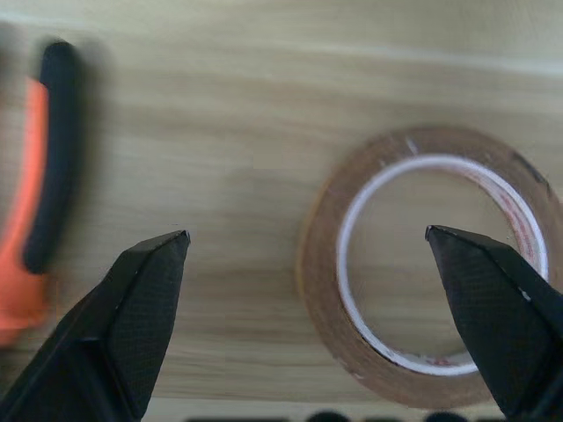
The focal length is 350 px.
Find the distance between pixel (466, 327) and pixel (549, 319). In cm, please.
2.5 cm
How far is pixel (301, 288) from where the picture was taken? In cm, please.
13.1 cm
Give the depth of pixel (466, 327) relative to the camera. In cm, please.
8.4 cm
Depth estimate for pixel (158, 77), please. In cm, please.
13.2 cm
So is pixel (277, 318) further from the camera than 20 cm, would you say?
No
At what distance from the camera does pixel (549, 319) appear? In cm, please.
6.2 cm
